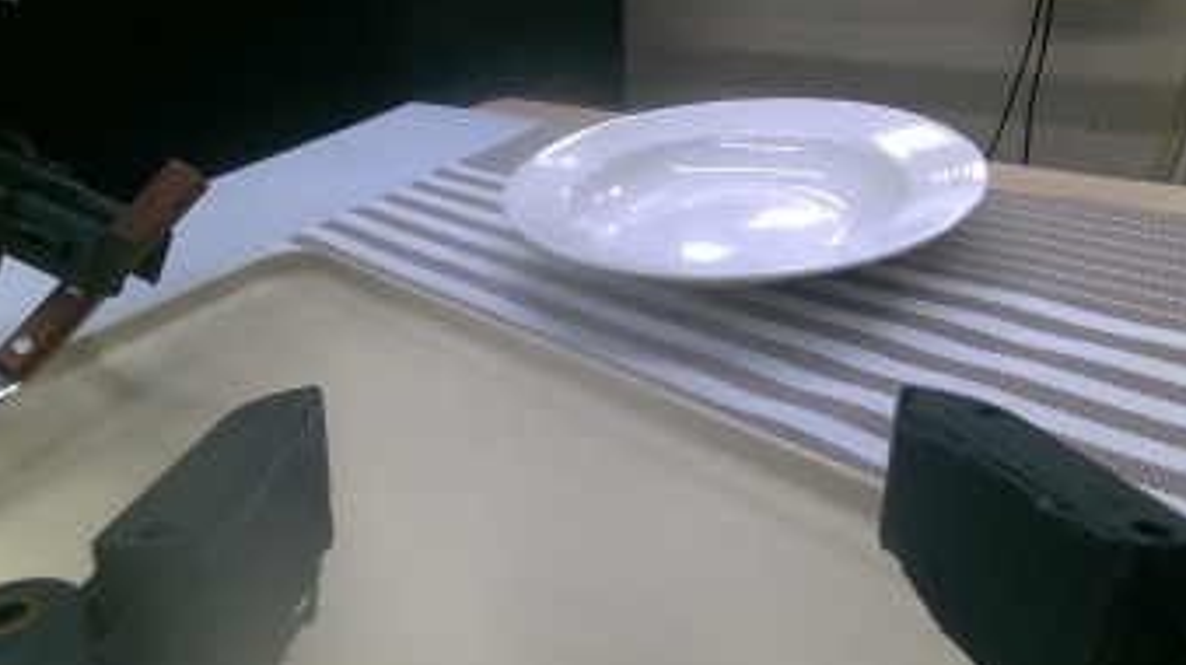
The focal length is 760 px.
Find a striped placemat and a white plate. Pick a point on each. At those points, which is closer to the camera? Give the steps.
Striped placemat: at (1086, 313), depth ≈ 28.0 cm
White plate: at (764, 190), depth ≈ 38.4 cm
Comparison: 28.0 < 38.4
Answer: striped placemat
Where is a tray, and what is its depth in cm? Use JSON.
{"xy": [624, 624], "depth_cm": 19.3}
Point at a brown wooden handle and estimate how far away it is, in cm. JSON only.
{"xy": [166, 197], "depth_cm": 27.2}
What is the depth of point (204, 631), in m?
0.066
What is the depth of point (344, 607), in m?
0.209
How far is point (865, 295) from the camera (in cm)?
30.9
